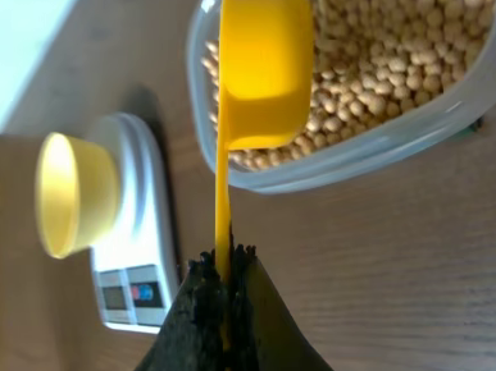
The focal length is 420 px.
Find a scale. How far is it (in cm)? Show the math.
Position in the image: (133, 253)
Edge pixels: (114, 113), (142, 332)
Span in the image = sqrt((142 - 114)**2 + (332 - 113)**2) = 221 px
True span ~ 21.5 cm
Distance from the camera = focal length * true span / span in the image = 420 * 21.5 / 221 = 40.9 cm
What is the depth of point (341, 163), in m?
0.160
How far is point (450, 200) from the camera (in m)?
0.195
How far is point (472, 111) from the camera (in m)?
0.127
